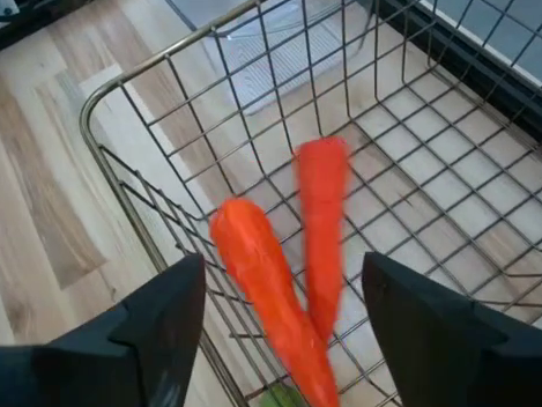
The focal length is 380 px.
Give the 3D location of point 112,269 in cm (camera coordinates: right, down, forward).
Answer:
(-12.0, 5.0, 27.7)

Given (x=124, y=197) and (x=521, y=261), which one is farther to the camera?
(x=521, y=261)

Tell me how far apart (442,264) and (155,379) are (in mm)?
236

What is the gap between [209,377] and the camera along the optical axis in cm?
24.0

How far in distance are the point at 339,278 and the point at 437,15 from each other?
249 millimetres

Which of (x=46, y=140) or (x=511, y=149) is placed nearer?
(x=511, y=149)

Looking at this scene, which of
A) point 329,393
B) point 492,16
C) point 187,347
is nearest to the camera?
point 187,347

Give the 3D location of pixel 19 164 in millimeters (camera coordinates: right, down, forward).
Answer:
(-230, -35, 326)

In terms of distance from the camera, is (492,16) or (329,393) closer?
(329,393)

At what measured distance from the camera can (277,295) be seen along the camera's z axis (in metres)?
0.233

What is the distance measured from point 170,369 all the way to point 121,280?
0.725 ft

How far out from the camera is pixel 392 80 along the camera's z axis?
32.9 centimetres

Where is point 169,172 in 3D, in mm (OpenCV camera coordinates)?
(-85, -26, 309)

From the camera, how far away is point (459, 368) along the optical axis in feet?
0.217

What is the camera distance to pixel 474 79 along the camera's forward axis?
0.315 metres

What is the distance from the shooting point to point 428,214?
27.5 cm

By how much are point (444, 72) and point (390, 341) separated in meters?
0.301

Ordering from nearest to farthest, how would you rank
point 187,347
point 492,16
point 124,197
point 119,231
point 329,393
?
point 187,347 < point 124,197 < point 329,393 < point 119,231 < point 492,16

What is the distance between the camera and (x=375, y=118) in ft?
1.029

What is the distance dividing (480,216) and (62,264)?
1.020ft

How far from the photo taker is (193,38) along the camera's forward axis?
20.1cm

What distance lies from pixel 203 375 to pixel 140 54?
0.998 feet

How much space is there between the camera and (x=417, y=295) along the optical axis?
0.259ft
